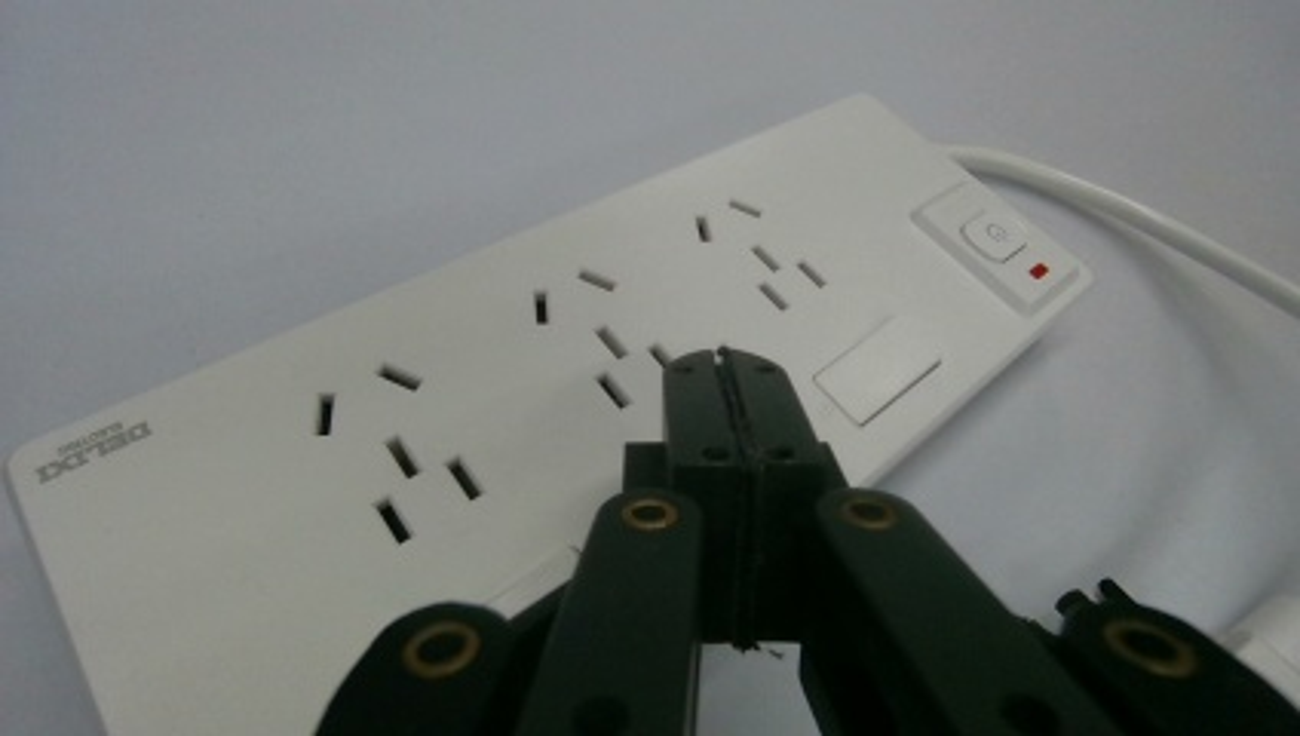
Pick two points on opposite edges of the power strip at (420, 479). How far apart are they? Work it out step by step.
Real size ≈ 20.8 cm
Edge pixels: (68, 630), (1024, 222)
Size in pixels = √((1024 - 68)² + (630 - 222)²) = 1039 px
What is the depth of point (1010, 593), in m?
0.145
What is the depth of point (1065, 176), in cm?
22.0
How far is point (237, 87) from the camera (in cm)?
18.8
